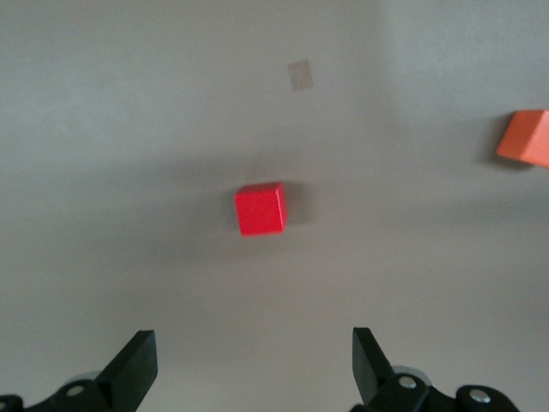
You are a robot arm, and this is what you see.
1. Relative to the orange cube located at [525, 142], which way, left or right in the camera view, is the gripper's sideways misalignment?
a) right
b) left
b) left
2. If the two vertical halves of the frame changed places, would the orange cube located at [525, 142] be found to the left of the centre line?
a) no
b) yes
b) yes
